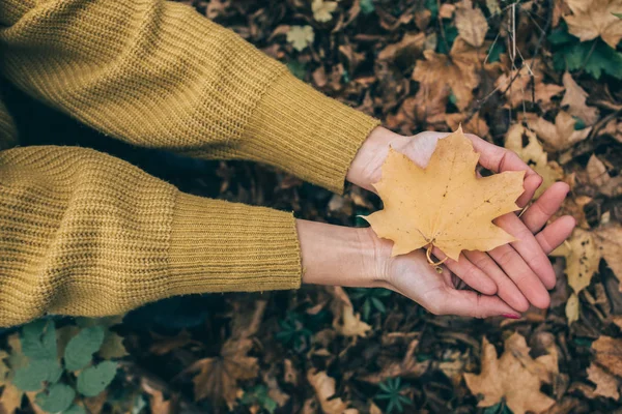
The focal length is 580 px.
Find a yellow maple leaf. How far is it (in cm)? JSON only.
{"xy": [443, 202], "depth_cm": 54.1}
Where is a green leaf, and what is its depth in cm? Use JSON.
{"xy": [36, 375], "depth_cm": 61.9}
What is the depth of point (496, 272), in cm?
55.6
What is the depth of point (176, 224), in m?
0.559
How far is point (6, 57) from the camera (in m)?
0.574
